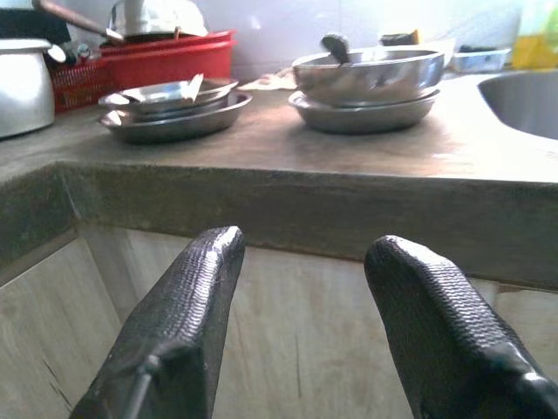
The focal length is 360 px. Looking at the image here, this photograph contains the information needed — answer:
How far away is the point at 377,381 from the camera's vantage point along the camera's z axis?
39.6cm

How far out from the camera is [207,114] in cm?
38.3

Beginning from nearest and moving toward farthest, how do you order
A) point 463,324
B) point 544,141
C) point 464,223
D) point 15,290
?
1. point 463,324
2. point 464,223
3. point 544,141
4. point 15,290

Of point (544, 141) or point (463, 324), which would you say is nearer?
point (463, 324)

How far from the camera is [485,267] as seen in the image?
0.260 m

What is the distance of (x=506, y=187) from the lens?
22.9cm

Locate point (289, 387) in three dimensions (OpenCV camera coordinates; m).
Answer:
(0.008, 0.235, 0.462)

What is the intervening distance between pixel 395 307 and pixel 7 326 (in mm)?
419

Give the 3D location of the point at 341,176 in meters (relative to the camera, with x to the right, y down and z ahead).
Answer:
(0.044, -0.024, 0.269)

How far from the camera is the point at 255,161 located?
31.4cm

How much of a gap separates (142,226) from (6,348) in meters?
0.179

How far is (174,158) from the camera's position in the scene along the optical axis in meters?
0.344

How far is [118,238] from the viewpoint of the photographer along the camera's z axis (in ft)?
1.405

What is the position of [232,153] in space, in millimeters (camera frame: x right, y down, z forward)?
(-50, -54, 343)

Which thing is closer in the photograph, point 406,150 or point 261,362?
point 406,150

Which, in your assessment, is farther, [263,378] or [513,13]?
[513,13]

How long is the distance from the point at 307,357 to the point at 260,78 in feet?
2.071

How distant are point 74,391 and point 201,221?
0.290 metres

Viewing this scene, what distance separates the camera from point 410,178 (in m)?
0.250

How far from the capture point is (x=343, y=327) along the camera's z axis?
14.69 inches

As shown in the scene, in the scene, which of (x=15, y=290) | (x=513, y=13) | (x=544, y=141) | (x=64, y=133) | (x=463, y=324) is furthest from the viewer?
(x=513, y=13)

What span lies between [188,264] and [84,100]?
844 mm

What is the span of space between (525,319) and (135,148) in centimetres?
41.2
